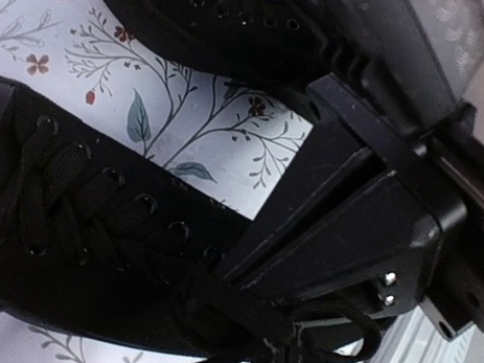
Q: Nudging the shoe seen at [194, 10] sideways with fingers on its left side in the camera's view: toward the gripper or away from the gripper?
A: toward the gripper
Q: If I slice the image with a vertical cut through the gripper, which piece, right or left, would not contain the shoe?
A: right
